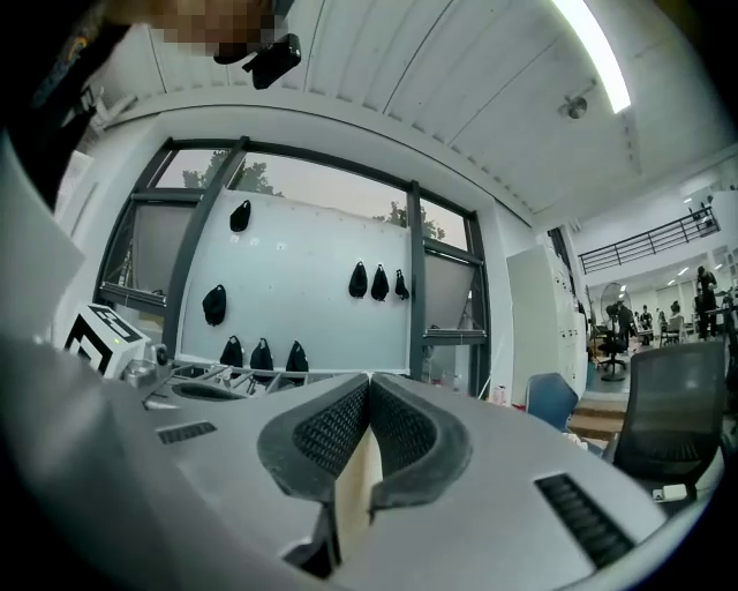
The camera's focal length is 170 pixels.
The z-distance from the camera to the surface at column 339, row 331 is 1.142 m.
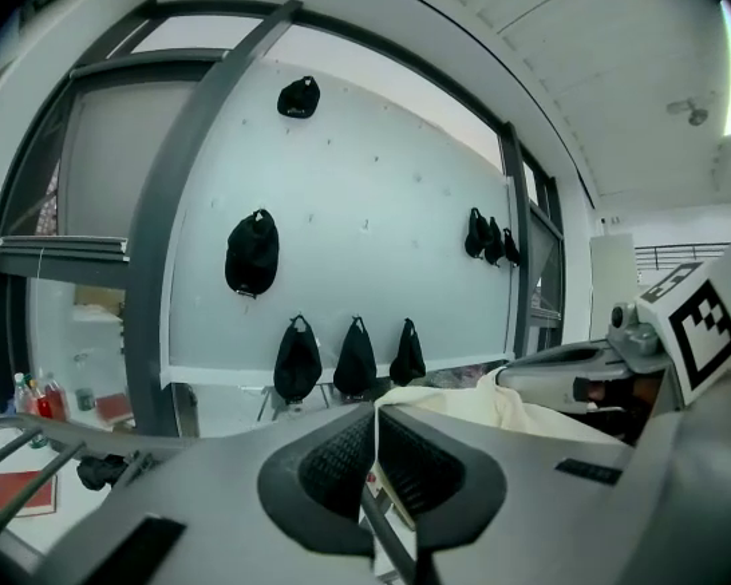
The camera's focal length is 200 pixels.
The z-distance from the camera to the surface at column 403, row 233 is 0.760 m.
